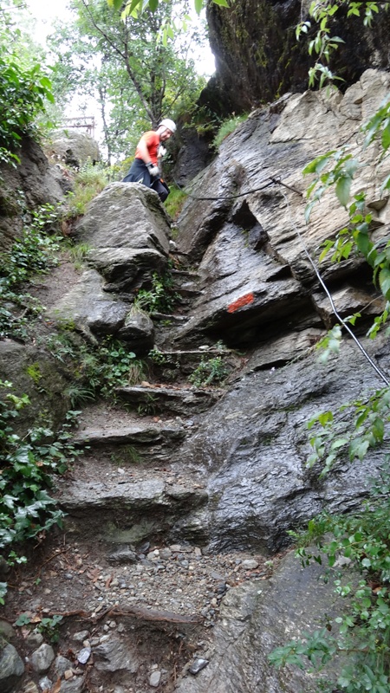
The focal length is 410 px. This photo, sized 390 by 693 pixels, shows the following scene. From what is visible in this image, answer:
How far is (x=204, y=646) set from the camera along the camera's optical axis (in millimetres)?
2715

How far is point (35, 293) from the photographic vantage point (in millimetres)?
5117

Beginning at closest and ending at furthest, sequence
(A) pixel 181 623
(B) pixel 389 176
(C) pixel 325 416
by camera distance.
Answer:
(B) pixel 389 176 → (C) pixel 325 416 → (A) pixel 181 623

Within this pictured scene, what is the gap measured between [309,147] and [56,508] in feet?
18.1

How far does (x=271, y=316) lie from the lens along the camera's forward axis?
5203 millimetres

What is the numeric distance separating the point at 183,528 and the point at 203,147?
355 inches

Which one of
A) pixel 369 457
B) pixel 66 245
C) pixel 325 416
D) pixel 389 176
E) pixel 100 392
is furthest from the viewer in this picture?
pixel 66 245

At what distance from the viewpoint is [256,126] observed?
24.2ft

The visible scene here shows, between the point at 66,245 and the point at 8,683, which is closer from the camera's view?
the point at 8,683

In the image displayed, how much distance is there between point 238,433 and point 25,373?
2.16m

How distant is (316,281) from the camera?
470 centimetres

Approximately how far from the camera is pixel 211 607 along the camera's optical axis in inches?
117

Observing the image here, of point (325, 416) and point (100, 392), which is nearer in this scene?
point (325, 416)

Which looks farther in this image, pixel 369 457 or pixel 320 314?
pixel 320 314

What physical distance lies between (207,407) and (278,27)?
19.6 feet

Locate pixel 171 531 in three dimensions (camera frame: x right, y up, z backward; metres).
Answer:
(-0.21, -1.63, -3.62)

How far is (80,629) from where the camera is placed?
9.00 ft

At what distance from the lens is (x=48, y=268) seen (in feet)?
18.5

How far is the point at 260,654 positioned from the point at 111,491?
1.70 meters

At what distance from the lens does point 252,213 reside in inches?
241

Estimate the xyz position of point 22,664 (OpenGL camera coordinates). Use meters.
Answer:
(-1.01, -1.87, -2.41)

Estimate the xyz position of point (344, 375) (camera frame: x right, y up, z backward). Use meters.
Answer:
(1.47, -0.29, -4.05)

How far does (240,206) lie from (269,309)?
2294mm
